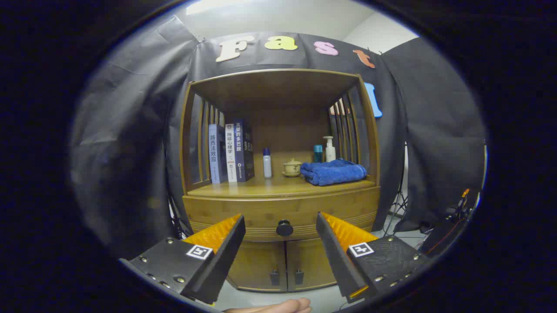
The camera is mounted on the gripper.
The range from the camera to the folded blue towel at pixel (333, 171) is 37.4 centimetres.
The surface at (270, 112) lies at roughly 67.1 centimetres from the camera.
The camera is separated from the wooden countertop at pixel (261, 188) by 39.0 centimetres.
